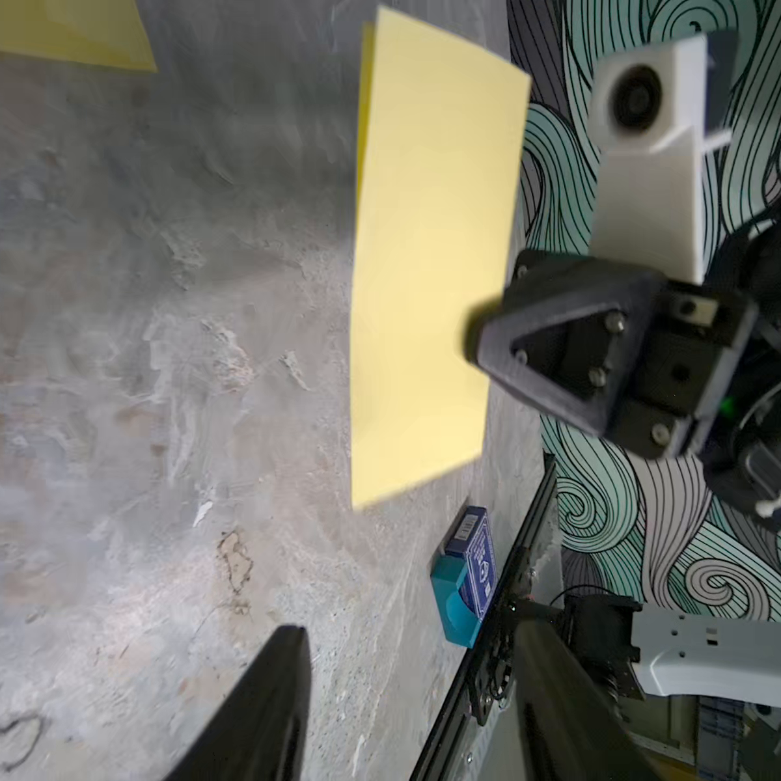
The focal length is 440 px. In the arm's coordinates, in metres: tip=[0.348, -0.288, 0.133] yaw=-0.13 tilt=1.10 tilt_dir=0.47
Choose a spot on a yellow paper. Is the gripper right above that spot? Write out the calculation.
Yellow paper: at (448, 99)
Spot straight below the gripper: (121, 556)
Gap right in the picture ≈ 0.023 m
Gap up in the picture ≈ 0.131 m
Picture right, in the arm's axes = (cos(yaw), sin(yaw)) = (cos(-0.13), sin(-0.13)) = (0.992, -0.130)
Picture up, in the arm's axes = (-sin(yaw), cos(yaw)) = (0.130, 0.992)
Move = gap right · picture right + gap up · picture up = 0.023 · (0.992, -0.130) + 0.131 · (0.130, 0.992) = (0.040, 0.127) m
Goal = tip + move = (0.348, -0.288) + (0.040, 0.127) = (0.388, -0.161) m
Length of the move = √(0.040² + 0.127²) = 0.133 m
Lined up (within 0.02 m)? 0.133 ≥ 0.02, so no
